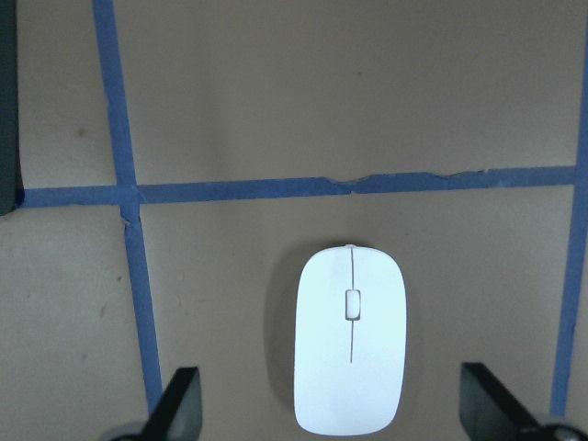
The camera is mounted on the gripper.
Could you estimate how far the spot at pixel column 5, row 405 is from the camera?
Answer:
about 25.1 cm
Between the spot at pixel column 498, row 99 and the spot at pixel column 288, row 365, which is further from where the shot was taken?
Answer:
the spot at pixel column 288, row 365
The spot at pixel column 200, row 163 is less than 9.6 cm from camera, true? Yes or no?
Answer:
no
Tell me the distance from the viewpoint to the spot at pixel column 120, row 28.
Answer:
about 20.4 cm
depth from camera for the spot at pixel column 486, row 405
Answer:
about 12.4 cm
